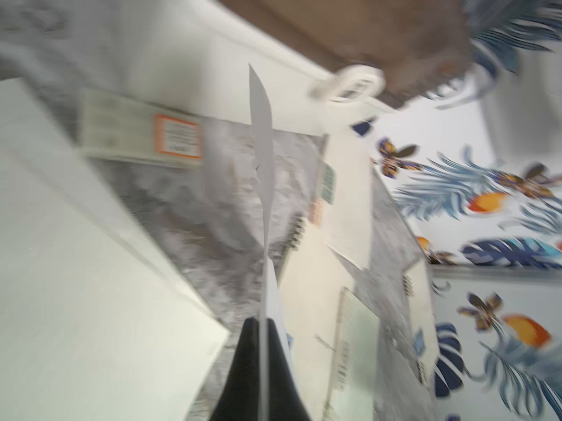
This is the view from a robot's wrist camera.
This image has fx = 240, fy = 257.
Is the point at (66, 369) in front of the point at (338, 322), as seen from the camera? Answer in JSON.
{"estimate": true}

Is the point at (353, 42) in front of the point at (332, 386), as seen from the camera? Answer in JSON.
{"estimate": true}

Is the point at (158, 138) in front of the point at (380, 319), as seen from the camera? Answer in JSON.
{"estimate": true}

